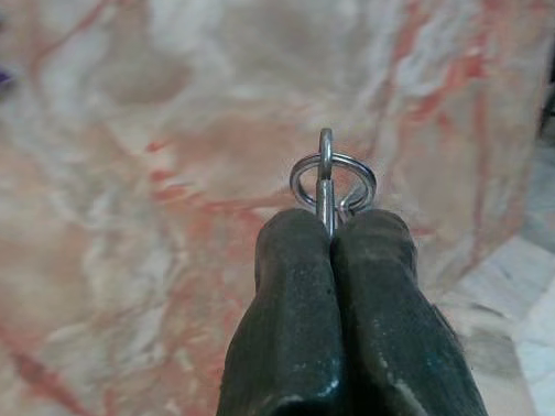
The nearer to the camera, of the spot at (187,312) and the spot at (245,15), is the spot at (245,15).
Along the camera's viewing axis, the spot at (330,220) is 0.108 m out.
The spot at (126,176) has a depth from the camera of 0.343 m.
